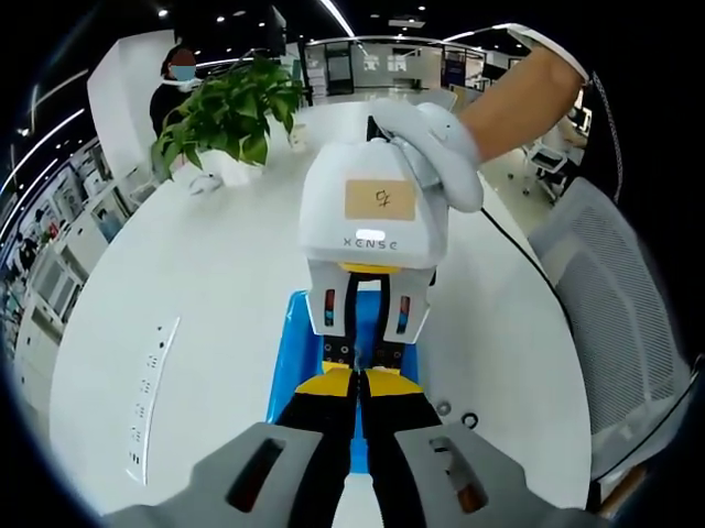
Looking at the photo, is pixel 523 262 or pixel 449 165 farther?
pixel 523 262

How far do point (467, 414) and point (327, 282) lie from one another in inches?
7.56

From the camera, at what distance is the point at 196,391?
0.660ft

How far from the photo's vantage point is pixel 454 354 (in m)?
0.227

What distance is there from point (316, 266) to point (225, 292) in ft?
0.745

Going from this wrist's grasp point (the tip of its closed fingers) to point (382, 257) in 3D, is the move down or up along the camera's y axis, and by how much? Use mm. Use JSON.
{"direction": "up", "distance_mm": 61}

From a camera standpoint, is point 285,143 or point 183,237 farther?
point 285,143

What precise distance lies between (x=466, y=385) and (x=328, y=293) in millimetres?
176

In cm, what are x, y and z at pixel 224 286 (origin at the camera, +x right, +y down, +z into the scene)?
(-20.1, 3.2, 31.0)

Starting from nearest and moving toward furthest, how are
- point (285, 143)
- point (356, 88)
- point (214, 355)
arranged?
point (214, 355)
point (285, 143)
point (356, 88)

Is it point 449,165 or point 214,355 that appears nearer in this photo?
point 449,165

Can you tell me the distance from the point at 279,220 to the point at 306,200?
1.131 ft

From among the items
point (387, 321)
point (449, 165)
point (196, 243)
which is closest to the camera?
point (449, 165)

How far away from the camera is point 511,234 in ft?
1.135

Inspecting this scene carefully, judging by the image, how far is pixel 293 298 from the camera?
0.226m

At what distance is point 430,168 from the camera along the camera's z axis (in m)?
0.087

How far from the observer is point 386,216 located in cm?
8.2

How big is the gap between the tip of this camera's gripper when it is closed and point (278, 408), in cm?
10.4

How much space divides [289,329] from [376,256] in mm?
155

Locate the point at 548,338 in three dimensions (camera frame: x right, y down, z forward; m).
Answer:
(0.249, 0.095, 0.216)

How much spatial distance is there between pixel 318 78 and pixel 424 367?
647.9 cm

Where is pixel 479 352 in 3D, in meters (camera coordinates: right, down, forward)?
(0.138, 0.098, 0.223)

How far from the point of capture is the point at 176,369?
0.714 ft

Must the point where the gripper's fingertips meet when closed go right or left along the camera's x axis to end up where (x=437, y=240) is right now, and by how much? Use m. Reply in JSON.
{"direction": "right", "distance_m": 0.028}

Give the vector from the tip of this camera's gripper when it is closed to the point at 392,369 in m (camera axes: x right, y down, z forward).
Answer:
(0.023, 0.018, 0.044)

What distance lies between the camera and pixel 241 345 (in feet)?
0.809

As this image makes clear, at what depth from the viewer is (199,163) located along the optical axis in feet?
1.394
